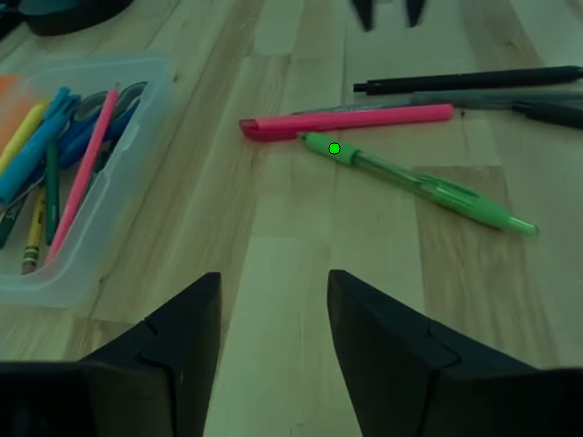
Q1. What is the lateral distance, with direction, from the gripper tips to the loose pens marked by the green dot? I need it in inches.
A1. 1.9 to the right

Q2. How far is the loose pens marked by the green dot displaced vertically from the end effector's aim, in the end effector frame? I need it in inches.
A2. 0.6 up

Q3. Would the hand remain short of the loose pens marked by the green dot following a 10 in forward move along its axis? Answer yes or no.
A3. no

